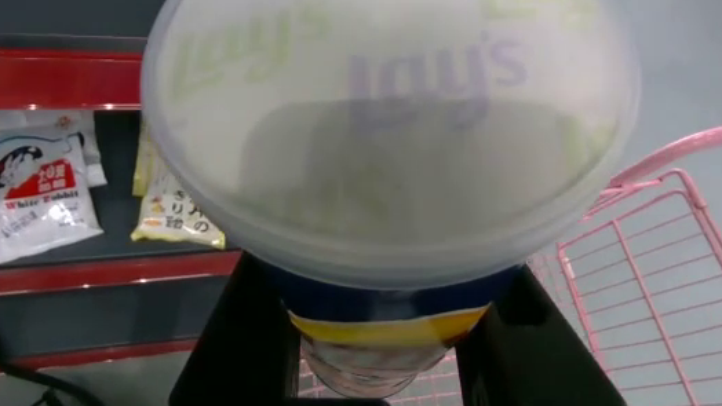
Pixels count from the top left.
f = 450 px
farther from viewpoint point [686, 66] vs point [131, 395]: point [686, 66]
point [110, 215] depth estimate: 0.651 m
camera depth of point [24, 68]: 0.281 m
